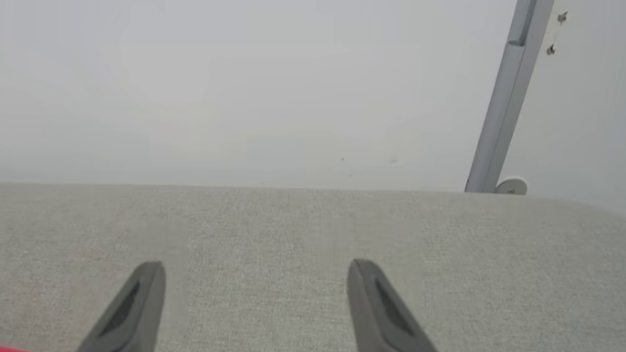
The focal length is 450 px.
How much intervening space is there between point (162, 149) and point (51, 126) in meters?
0.150

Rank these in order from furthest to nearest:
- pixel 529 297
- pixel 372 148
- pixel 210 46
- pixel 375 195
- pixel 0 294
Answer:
pixel 372 148 → pixel 210 46 → pixel 375 195 → pixel 529 297 → pixel 0 294

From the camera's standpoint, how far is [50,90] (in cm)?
53.8

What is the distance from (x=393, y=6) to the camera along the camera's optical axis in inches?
21.08

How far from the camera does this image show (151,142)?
0.587 metres

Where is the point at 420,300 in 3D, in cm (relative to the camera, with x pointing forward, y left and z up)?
(32.6, -7.3, -8.7)

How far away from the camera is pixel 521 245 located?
398mm

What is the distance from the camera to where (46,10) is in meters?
0.491

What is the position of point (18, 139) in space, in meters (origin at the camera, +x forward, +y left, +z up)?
(0.565, 0.395, 0.051)

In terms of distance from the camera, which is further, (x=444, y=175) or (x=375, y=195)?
(x=444, y=175)

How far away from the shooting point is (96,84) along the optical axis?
541 millimetres

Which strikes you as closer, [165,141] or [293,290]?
[293,290]

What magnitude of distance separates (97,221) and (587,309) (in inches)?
15.21

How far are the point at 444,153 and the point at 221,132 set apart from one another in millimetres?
296

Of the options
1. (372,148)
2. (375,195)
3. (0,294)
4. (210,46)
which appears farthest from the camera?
(372,148)

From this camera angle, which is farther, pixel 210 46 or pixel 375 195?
pixel 210 46

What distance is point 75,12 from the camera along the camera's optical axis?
19.54 inches

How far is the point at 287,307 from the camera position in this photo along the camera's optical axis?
307 mm

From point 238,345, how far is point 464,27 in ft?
1.461

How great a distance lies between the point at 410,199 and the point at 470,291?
0.127 metres

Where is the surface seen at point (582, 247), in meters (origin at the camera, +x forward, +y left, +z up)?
(0.407, -0.221, -0.060)

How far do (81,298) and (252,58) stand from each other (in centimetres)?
34.9

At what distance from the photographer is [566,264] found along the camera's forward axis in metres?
0.382
